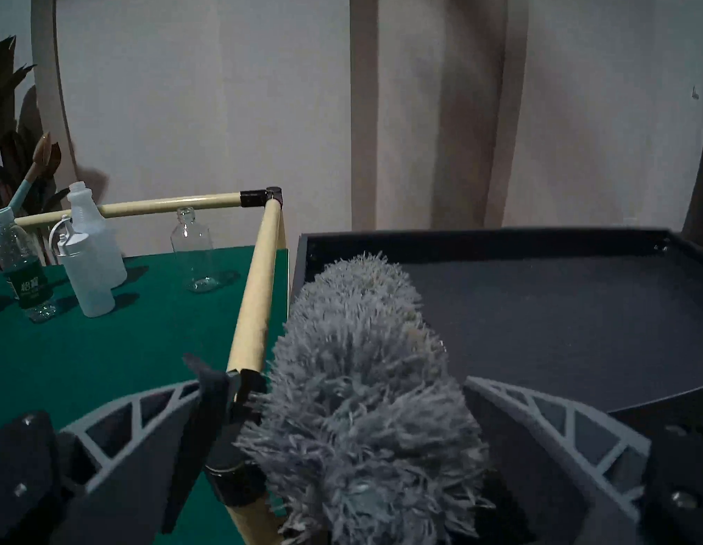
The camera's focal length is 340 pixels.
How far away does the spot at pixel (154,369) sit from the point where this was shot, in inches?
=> about 15.4 inches
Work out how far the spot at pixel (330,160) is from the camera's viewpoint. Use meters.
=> about 1.462 meters
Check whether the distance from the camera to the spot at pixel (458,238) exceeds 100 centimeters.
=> no
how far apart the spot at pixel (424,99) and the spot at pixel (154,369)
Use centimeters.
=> about 165.2 centimeters
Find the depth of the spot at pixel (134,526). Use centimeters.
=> about 5.9 centimeters
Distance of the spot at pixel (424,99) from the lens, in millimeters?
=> about 1601 millimeters
